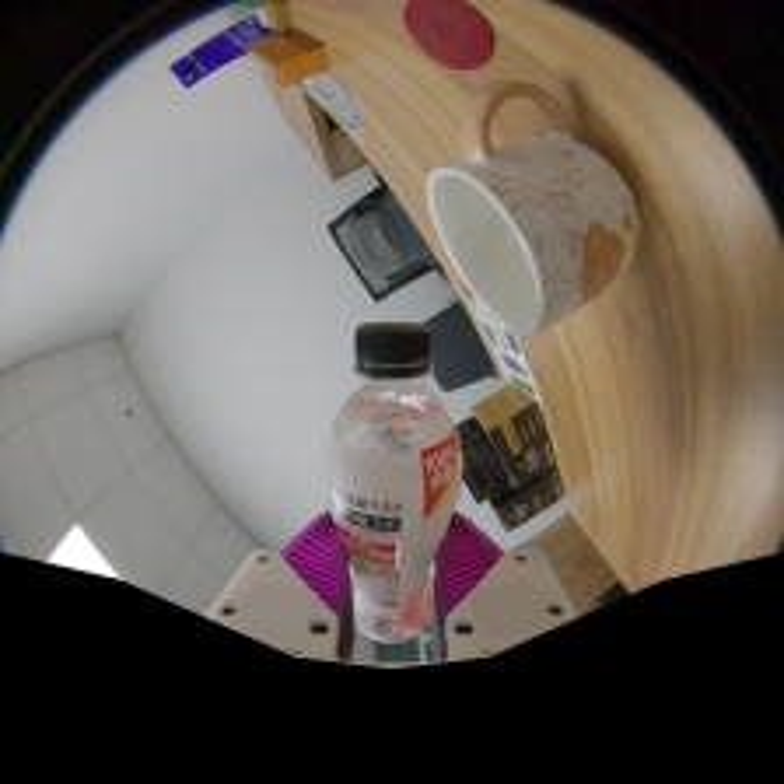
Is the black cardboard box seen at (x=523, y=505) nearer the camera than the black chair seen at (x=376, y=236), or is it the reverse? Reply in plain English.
That's the black cardboard box.
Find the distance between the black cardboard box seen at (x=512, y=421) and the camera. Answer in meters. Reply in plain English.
0.458 metres or so.
